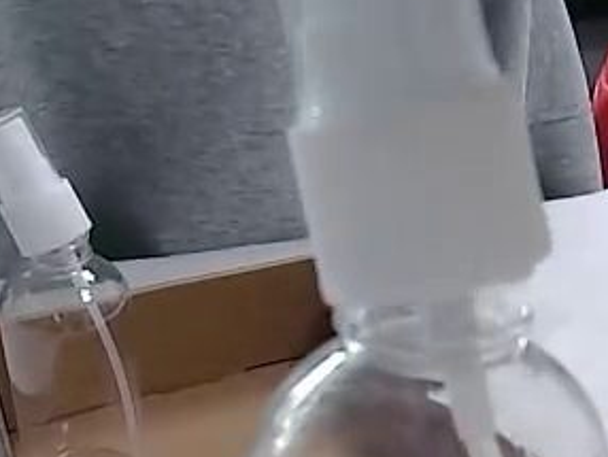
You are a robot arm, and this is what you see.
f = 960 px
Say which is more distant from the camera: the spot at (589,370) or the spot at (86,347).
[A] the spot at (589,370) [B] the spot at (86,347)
A

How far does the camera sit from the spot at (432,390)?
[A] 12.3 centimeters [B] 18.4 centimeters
A

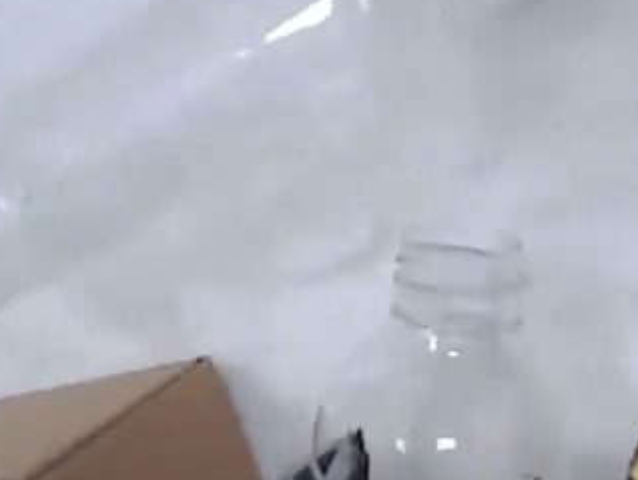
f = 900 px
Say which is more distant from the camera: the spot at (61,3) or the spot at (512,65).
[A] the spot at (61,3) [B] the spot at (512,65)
A

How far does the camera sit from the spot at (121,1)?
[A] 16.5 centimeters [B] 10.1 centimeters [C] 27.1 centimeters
A

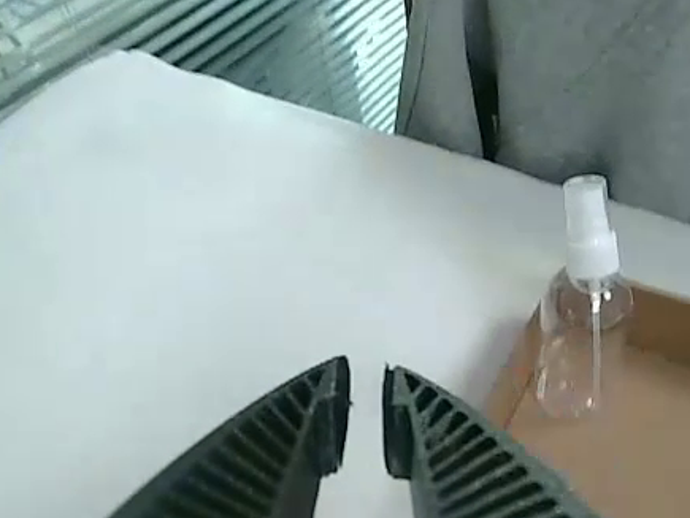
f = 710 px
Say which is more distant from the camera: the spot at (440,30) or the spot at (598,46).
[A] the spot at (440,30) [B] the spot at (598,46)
A

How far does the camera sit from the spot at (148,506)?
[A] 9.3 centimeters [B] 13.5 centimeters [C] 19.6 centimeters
A

